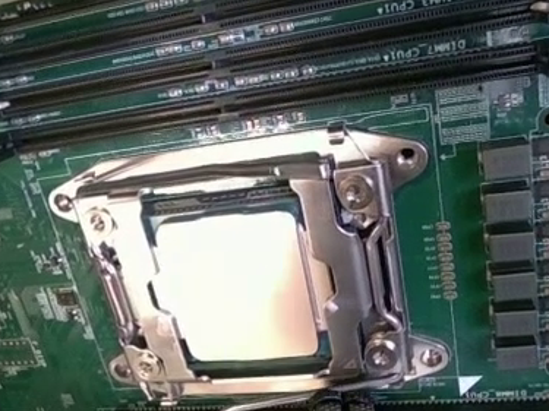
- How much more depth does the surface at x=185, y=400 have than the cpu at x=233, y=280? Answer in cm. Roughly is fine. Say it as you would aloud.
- Three centimetres
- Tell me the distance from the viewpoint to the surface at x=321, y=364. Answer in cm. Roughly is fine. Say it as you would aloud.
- Sixteen centimetres
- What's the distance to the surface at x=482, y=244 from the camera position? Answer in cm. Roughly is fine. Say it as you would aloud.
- Fourteen centimetres
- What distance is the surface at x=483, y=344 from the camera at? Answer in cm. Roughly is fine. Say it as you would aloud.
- Fifteen centimetres
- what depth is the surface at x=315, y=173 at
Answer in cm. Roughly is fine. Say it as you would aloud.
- Fourteen centimetres
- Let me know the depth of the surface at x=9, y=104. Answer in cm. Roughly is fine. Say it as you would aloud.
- Fifteen centimetres
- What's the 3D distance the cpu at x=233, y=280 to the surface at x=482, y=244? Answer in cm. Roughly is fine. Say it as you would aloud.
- Six centimetres
